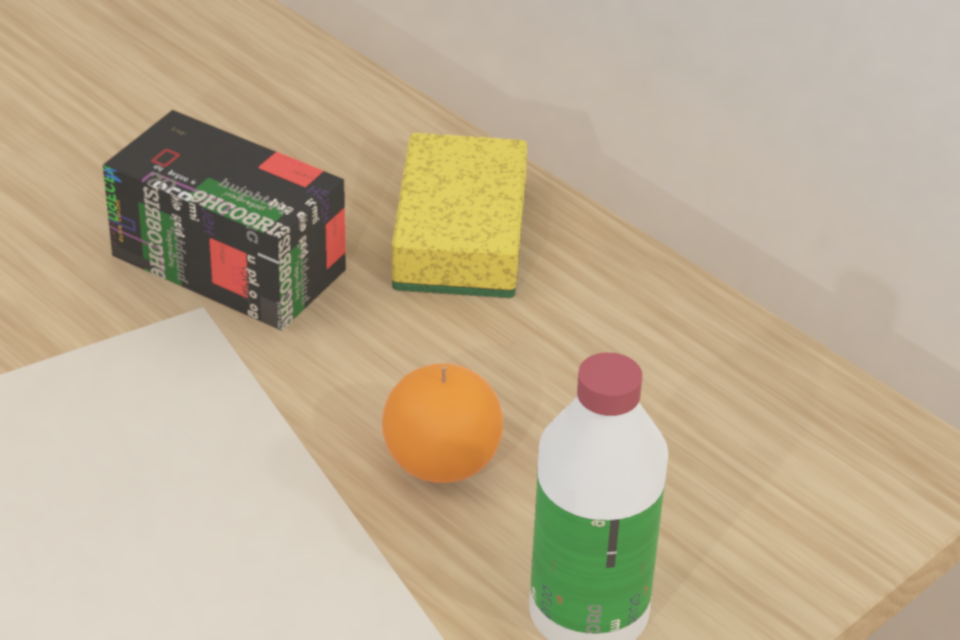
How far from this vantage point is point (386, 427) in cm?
116.5

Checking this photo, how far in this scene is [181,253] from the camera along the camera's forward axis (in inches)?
50.61

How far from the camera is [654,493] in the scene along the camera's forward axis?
3.413ft

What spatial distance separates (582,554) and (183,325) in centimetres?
33.5

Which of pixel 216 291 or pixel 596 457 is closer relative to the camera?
pixel 596 457

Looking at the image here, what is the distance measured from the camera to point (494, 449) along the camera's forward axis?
1169 millimetres

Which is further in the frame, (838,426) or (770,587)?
(838,426)

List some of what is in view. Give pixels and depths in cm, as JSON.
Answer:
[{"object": "sponge", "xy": [460, 216], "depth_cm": 130.5}]

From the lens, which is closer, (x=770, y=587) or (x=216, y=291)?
(x=770, y=587)

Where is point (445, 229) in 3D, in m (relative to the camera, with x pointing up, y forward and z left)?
(0.054, 1.295, 0.020)

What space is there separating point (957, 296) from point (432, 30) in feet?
1.543

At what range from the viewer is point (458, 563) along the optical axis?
1.142 metres

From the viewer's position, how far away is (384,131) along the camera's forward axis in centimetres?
142.9

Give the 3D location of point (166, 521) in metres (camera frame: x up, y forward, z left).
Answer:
(-0.107, 1.158, 0.166)

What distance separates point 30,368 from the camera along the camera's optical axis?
1.246m

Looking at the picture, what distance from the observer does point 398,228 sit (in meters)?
1.295

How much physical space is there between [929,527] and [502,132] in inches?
21.53

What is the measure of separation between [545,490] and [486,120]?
24.03 inches
